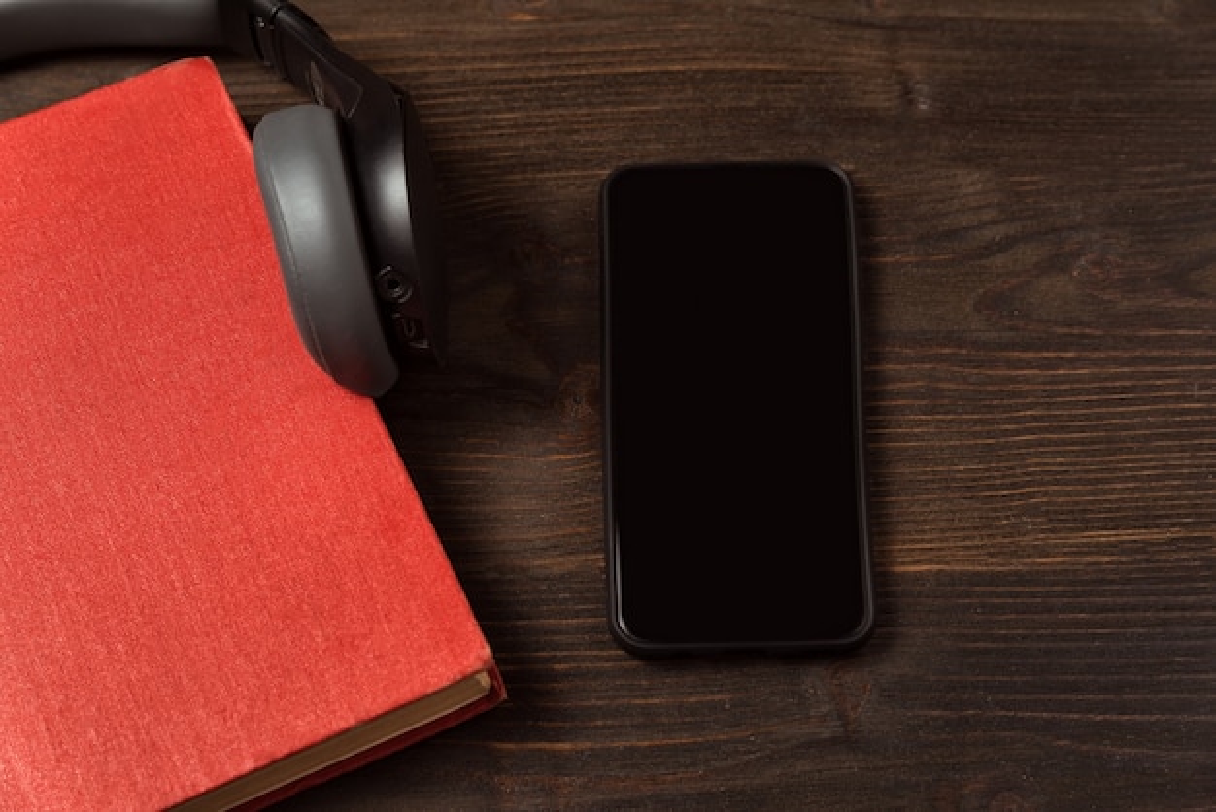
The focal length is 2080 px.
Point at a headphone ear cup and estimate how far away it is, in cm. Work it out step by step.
Pixel: (323, 245)
Edges: (284, 109), (362, 393)
Size in pixels = √((362 - 284)² + (393 - 109)²) = 295 px
Physical size ≈ 8.2 cm
Distance = focal length × physical size / size in pixels = 2080 × 8.2 / 295 = 57.8 cm
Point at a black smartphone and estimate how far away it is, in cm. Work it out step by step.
Pixel: (733, 410)
Edges: (725, 166), (741, 647)
Size in pixels = √((741 - 725)² + (647 - 166)²) = 481 px
Physical size ≈ 14.9 cm
Distance = focal length × physical size / size in pixels = 2080 × 14.9 / 481 = 64.4 cm
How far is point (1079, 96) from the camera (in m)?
0.687
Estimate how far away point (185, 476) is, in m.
0.620
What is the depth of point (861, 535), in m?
0.634
